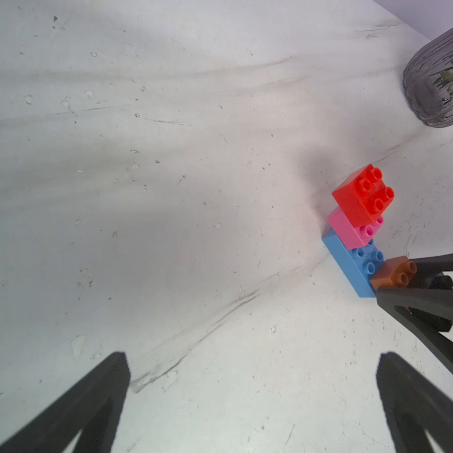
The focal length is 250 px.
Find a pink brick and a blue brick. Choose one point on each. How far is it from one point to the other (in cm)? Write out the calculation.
Pink brick: pixel (354, 236), depth ≈ 19.8 cm
Blue brick: pixel (359, 261), depth ≈ 21.8 cm
Difference in the image plane ≈ 2.4 cm
Depth difference = 21.8 − 19.8 = 2.0 cm
Total distance = √(difference in the image plane² + depth difference²) = √(2.4² + 2.0²) = 3.1 cm
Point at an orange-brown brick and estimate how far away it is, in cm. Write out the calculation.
Position in the image: (396, 272)
Edge pixels: (392, 258), (394, 287)
Size in the image = √((394 − 392)² + (287 − 258)²) = 29 px
Real size ≈ 2.4 cm
Depth = focal length × real size / size in the image = 250 × 2.4 / 29 = 20.7 cm
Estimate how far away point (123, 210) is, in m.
0.166
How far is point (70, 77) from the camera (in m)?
0.170
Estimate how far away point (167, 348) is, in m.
0.159
